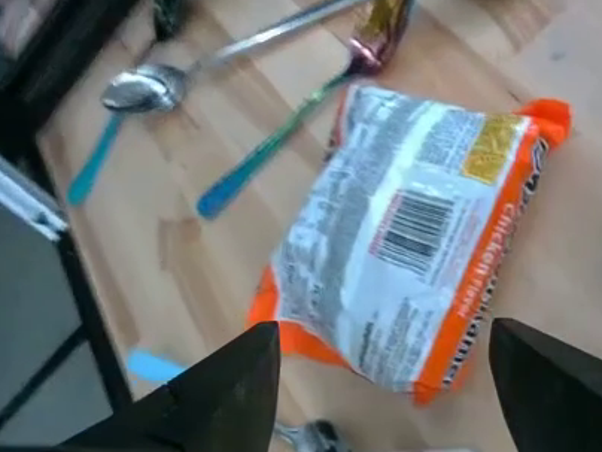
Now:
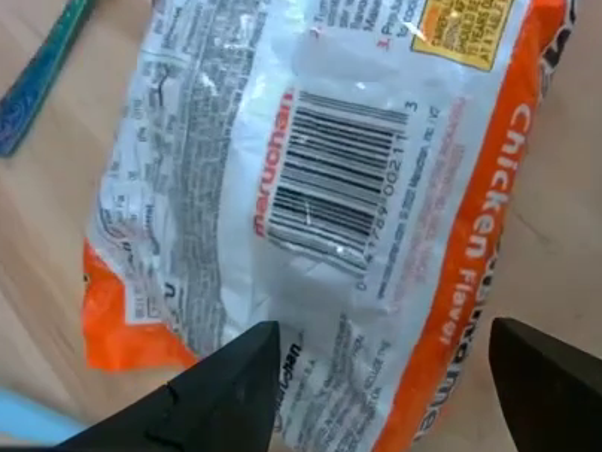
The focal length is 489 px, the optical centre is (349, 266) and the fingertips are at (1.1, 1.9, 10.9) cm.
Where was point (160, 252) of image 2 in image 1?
[314, 268]
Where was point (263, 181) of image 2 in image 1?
[380, 227]
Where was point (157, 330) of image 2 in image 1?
[288, 324]
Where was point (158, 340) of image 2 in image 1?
[292, 328]
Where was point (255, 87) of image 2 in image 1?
[384, 184]
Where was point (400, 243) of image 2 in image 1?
[445, 259]
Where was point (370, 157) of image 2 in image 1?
[434, 219]
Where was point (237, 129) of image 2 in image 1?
[373, 202]
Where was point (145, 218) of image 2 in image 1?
[310, 250]
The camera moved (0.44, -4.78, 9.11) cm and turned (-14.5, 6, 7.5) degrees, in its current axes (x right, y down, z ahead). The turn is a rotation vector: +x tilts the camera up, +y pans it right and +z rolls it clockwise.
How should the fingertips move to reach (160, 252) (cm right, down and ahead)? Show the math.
Match in image 1: (314, 268)
Lens distortion: small
With the camera's turn undone = (314, 268) rotated by (14.5, -6, -7.5) degrees = (252, 149)
Parallax in y = 149 - 252 = -103 px
Pixels from centre = 149 - 266 = -117 px
Depth = (focal length · move down - pixels from centre · move ahead) / parallax = (489 · (-4.78) - (-117) · 9.11) / (-103) = (-2337.42 - (-1065.87)) / (-103) = -1271.55 / (-103) = 12.3 cm
Right of the camera = (x - centre x) · depth / focal length = (160 - 349) · 12.3 / 489 = -4.8 cm
Down from the camera = (y - centre y) · depth / focal length = (252 - 266) · 12.3 / 489 = -0.4 cm
Offset = (right, down, depth) - fingertips = (-4.8, -0.4, 12.3) - (1.1, 1.9, 10.9) = (-5.9, -2.3, 1.4) cm
If I closed now, would that point be between the fingertips? no
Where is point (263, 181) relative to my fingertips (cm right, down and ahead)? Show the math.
Match in image 1: (380, 227)
Lens distortion: small
With the camera's turn undone = (380, 227) rotated by (14.5, -6, -7.5) degrees = (315, 97)
Parallax in y = 97 - 181 = -84 px
Pixels from centre = 97 - 266 = -169 px
Depth = (focal length · move down - pixels from centre · move ahead) / parallax = (489 · (-4.78) - (-169) · 9.11) / (-84) = (-2337.42 - (-1539.59)) / (-84) = -797.83 / (-84) = 9.5 cm
Right of the camera = (x - centre x) · depth / focal length = (263 - 349) · 9.5 / 489 = -1.7 cm
Down from the camera = (y - centre y) · depth / focal length = (181 - 266) · 9.5 / 489 = -1.7 cm
Offset = (right, down, depth) - fingertips = (-1.7, -1.7, 9.5) - (1.1, 1.9, 10.9) = (-2.8, -3.6, -1.4) cm
If I closed now, would that point be between the fingertips? no
